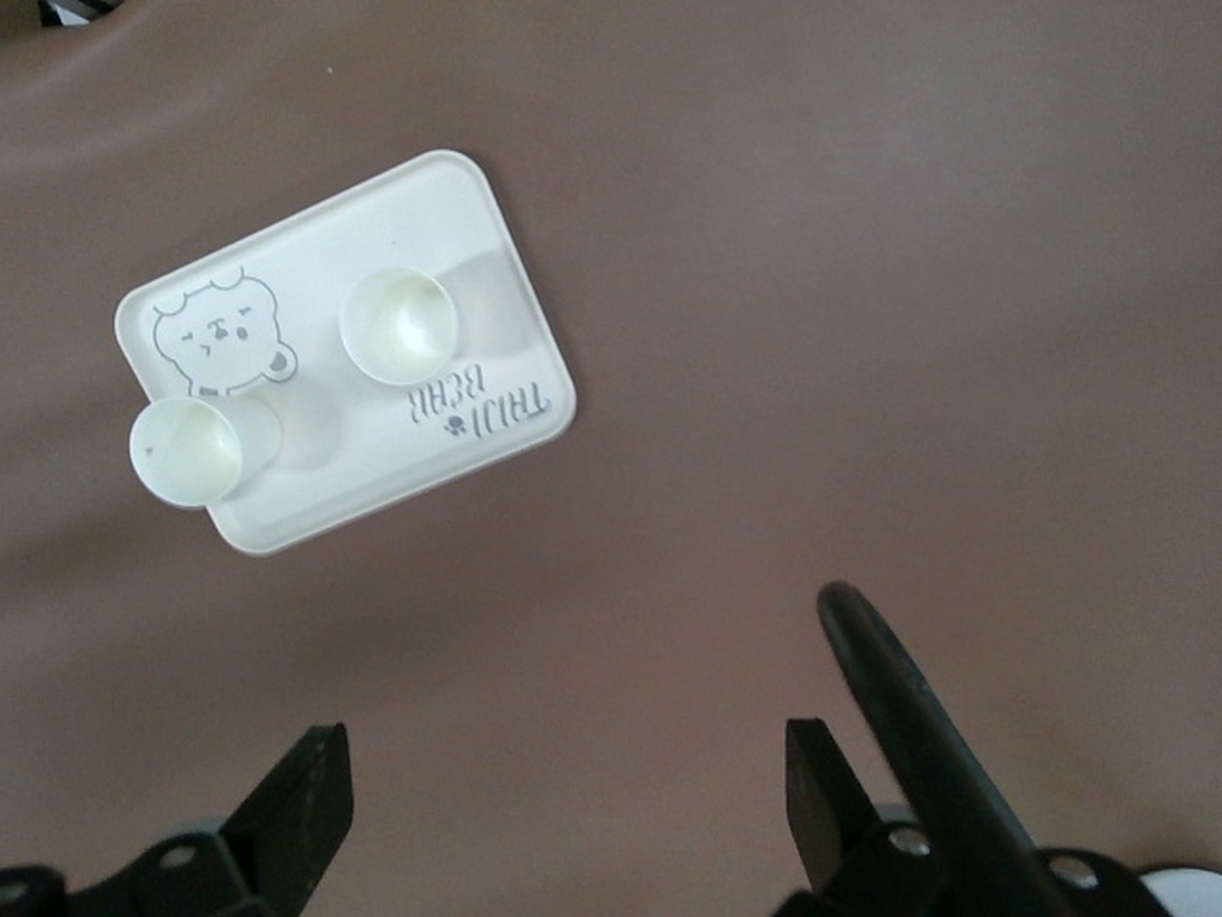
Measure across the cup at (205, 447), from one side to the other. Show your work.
True size ≈ 7.4 cm
Edge pixels: (205, 398), (205, 505)
Size in pixels = 505 - 398 = 107 px
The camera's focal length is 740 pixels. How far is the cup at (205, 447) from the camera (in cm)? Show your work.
Distance from the camera = focal length × true size / size in pixels = 740 × 7.4 / 107 = 51.2 cm
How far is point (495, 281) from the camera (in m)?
0.538
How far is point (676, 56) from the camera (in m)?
0.504
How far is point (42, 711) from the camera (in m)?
0.635
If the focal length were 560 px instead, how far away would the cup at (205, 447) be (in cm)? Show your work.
Distance from the camera = focal length × true size / size in pixels = 560 × 7.4 / 107 = 38.7 cm
